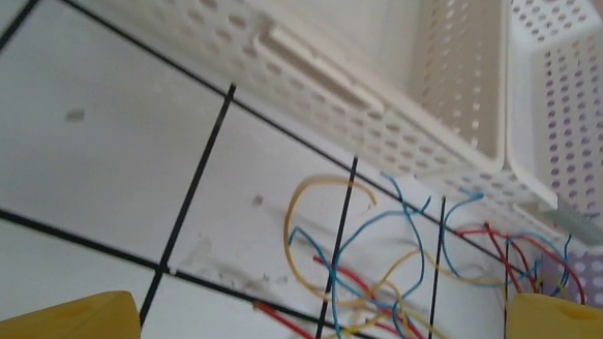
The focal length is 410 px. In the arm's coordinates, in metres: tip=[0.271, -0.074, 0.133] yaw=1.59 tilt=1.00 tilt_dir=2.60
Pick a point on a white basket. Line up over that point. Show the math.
White basket: pixel (361, 21)
Going straight down, the gripper lands at: (149, 307)
Offset right in the image ≈ 0.132 m
Offset up in the image ≈ 0.212 m
Image right, in the arm's axes = (cos(yaw), sin(yaw)) = (cos(1.59), sin(1.59)) = (-0.019, 1.000)
Image up, in the arm's axes = (-sin(yaw), cos(yaw)) = (-1.000, -0.019)
Move = offset right × image right + offset up × image up = 0.132 × (-0.019, 1.000) + 0.212 × (-1.000, -0.019) = (-0.215, 0.128) m
New position = tip + move = (0.271, -0.074) + (-0.215, 0.128) = (0.056, 0.054) m
Length of the move = √((-0.215)² + 0.128²) = 0.250 m
Lined up before the move (within 0.02 m)? 0.250 ≥ 0.02, so no
